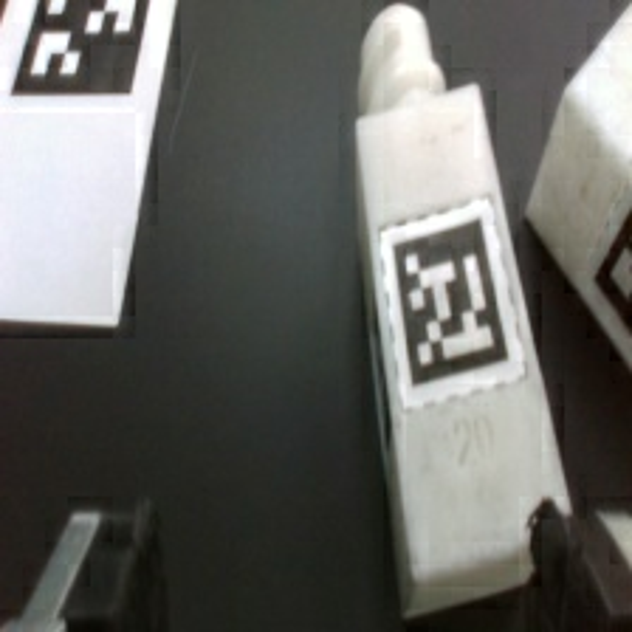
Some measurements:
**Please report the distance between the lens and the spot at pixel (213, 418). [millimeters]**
That's 124 mm.

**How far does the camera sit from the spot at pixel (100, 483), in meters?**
Looks like 0.123 m.

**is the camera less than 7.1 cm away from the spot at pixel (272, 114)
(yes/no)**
no

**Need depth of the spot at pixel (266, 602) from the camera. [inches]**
Close to 4.3 in.

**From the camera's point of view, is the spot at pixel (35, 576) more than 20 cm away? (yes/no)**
no

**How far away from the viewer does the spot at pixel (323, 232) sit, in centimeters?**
The spot at pixel (323, 232) sits about 13.7 cm away.

